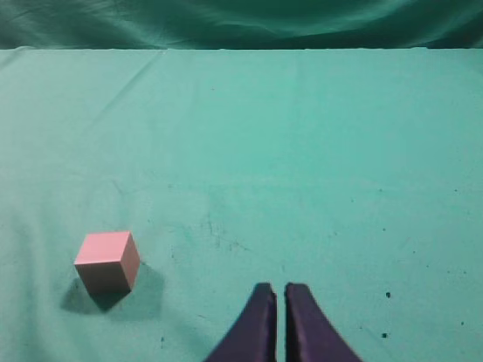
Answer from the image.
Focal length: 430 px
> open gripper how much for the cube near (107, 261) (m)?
0.044 meters.
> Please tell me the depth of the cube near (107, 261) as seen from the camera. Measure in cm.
28.0 centimeters.
